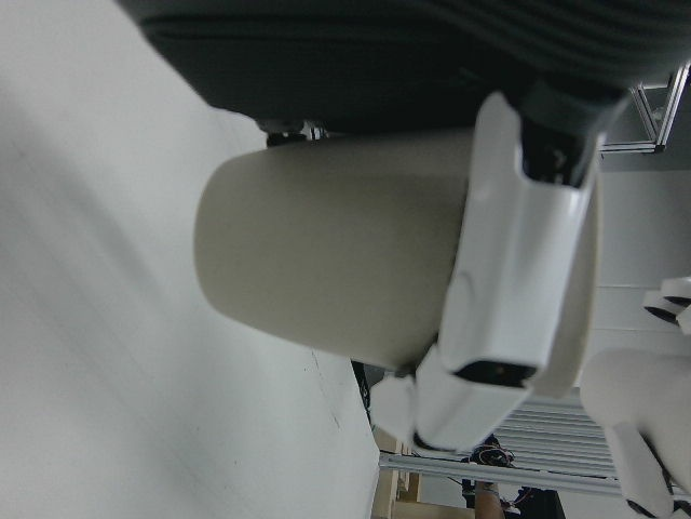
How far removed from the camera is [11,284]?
0.901 ft

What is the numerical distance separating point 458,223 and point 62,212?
28.6 centimetres

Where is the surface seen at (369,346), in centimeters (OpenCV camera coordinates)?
(0.5, 2.1, 11.5)

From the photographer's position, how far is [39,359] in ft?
0.958

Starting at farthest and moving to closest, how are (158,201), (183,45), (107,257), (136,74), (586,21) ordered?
1. (158,201)
2. (136,74)
3. (107,257)
4. (183,45)
5. (586,21)

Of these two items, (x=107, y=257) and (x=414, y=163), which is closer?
(x=414, y=163)

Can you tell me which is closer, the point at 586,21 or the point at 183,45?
the point at 586,21

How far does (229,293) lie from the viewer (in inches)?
5.30

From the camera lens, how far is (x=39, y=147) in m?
0.291

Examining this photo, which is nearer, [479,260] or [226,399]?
[479,260]

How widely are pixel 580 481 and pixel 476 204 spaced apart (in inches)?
48.40

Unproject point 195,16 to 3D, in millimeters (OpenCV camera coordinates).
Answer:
(-22, -35, 73)

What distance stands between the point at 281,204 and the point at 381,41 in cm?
5.7

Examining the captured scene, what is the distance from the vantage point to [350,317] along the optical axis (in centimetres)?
11.4

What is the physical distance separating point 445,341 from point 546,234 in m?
0.026

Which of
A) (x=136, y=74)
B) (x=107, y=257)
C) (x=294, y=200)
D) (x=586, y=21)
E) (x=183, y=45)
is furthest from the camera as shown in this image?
(x=136, y=74)

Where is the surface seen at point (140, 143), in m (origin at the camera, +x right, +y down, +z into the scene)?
(-0.156, -0.086, 0.376)

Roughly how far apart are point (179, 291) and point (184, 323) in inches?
1.15

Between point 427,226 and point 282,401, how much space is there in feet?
1.941

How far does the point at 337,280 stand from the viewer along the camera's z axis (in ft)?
0.373

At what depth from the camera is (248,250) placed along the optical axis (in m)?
0.126

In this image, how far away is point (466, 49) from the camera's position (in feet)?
0.237

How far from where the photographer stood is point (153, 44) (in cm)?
7.8
